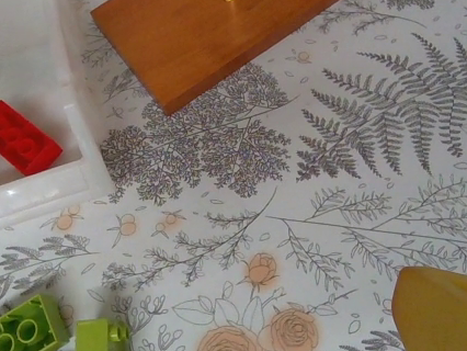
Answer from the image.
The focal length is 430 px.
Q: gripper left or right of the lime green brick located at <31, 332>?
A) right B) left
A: A)
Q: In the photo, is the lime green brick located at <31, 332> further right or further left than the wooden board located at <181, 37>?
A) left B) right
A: A)
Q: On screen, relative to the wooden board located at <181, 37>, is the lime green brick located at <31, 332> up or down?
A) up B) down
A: B)
